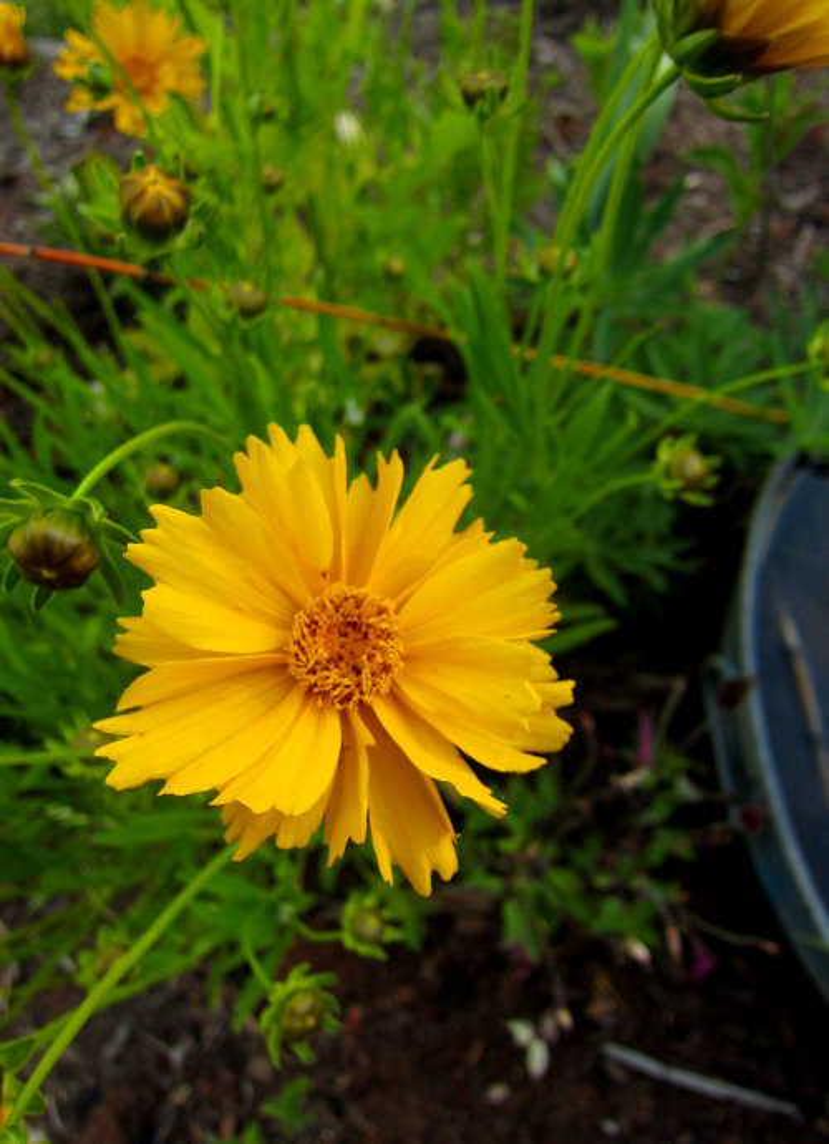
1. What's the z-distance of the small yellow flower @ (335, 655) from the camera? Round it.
13 cm
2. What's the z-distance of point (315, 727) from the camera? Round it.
13 cm
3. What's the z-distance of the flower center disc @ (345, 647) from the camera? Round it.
13 cm
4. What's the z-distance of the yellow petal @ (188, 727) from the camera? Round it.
12 cm
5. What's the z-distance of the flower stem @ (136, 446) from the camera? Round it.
13 cm
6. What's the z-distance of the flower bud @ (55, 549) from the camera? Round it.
12 cm
